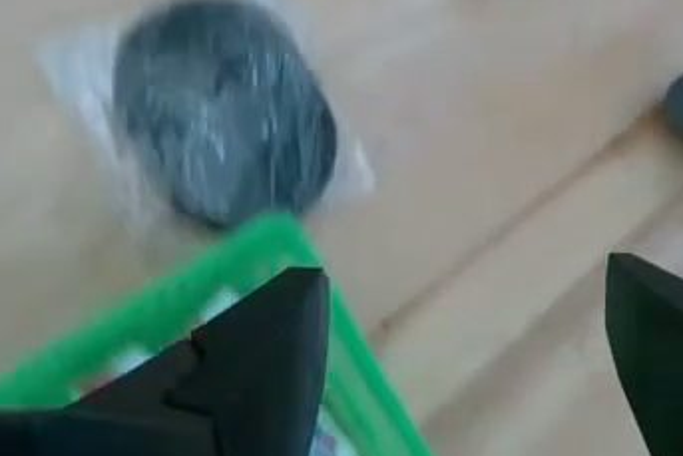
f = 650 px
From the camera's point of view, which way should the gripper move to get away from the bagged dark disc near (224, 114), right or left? Right
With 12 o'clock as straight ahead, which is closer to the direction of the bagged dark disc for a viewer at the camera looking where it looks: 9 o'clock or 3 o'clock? 9 o'clock
